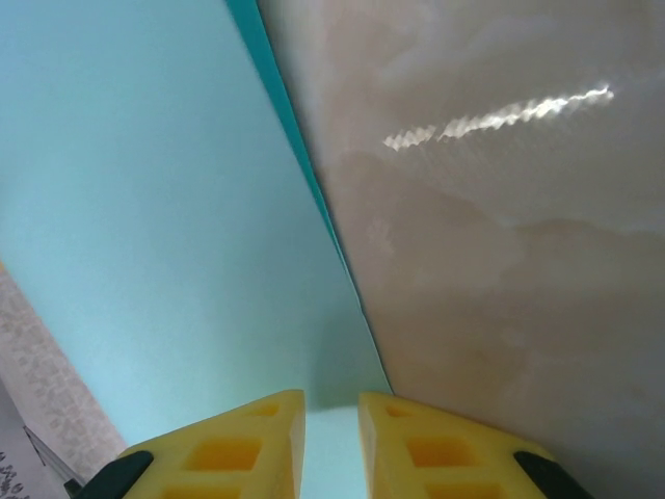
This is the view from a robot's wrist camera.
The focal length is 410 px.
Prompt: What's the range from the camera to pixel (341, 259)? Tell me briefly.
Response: Pixel (341, 259) appears at a camera distance of 8.0 cm.

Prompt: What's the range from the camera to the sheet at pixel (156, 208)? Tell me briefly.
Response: The sheet at pixel (156, 208) appears at a camera distance of 11.3 cm.

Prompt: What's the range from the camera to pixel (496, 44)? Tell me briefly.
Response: Pixel (496, 44) appears at a camera distance of 5.1 cm.

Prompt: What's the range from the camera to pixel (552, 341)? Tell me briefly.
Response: Pixel (552, 341) appears at a camera distance of 6.0 cm.

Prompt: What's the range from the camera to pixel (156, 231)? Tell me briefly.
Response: Pixel (156, 231) appears at a camera distance of 11.8 cm.

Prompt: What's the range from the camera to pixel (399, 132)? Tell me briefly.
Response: Pixel (399, 132) appears at a camera distance of 6.3 cm.

